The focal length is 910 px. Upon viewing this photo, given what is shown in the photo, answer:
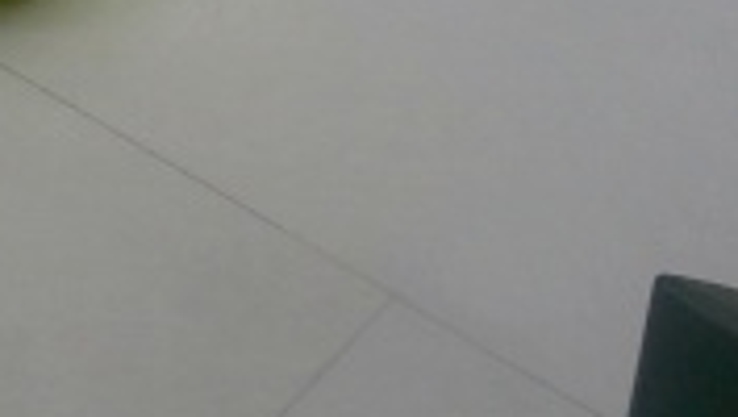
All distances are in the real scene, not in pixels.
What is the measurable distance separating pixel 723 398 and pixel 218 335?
0.095 meters

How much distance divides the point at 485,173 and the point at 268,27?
0.228 ft

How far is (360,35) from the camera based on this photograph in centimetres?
23.7

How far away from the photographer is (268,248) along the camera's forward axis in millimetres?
181

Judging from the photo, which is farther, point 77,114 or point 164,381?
point 77,114

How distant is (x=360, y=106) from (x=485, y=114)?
28 mm

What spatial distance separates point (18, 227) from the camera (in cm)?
17.4

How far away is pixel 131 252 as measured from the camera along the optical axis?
0.570ft

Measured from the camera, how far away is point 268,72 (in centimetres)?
22.1

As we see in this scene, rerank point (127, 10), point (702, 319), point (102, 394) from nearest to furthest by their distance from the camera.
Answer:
1. point (702, 319)
2. point (102, 394)
3. point (127, 10)

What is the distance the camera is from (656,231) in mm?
200

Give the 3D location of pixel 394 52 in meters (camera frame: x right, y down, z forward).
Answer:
(0.005, -0.038, 0.234)

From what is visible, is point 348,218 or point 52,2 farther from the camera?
point 52,2

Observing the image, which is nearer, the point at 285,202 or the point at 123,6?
the point at 285,202

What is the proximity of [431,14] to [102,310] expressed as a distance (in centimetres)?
12.6

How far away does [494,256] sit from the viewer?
188 mm

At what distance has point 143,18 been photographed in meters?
0.231

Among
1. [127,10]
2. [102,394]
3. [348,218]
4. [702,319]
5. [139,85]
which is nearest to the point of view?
[702,319]

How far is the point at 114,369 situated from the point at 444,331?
0.061 meters

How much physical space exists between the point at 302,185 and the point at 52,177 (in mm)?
53

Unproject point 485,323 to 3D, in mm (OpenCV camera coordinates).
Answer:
(21, 21, 175)

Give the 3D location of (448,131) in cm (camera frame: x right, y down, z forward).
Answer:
(1.6, -1.7, 21.5)

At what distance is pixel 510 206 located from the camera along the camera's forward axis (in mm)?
199
